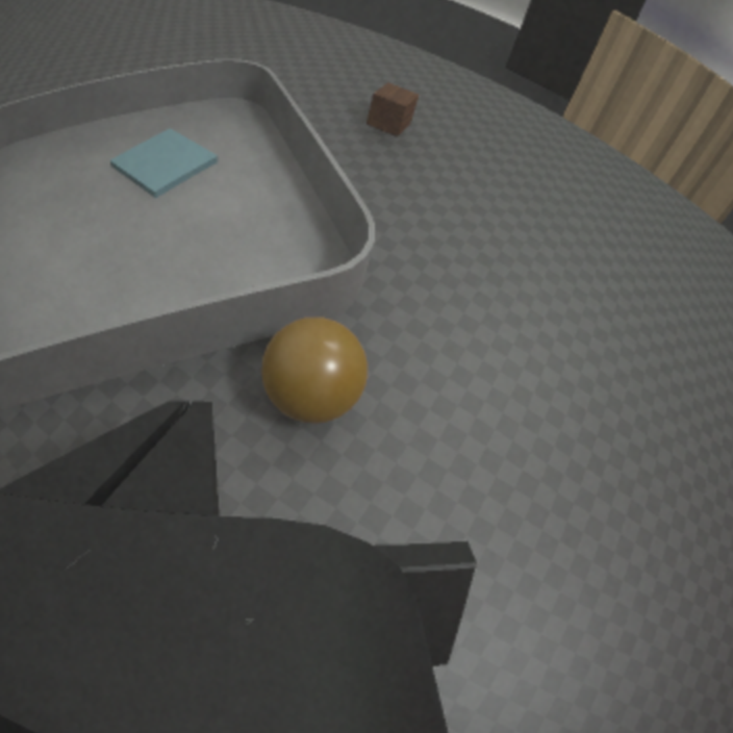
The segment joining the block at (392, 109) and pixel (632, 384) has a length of 24.5 centimetres.
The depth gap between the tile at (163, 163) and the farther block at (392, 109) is 5.4 centimetres.
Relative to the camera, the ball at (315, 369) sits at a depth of 17.4 centimetres.
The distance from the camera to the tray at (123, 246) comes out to 23.2 centimetres.
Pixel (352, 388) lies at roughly 18.3 centimetres from the camera.
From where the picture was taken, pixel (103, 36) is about 37.3 centimetres away.
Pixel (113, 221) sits 23.9 centimetres from the camera.
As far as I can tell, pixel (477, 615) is 17.8 centimetres from the camera.
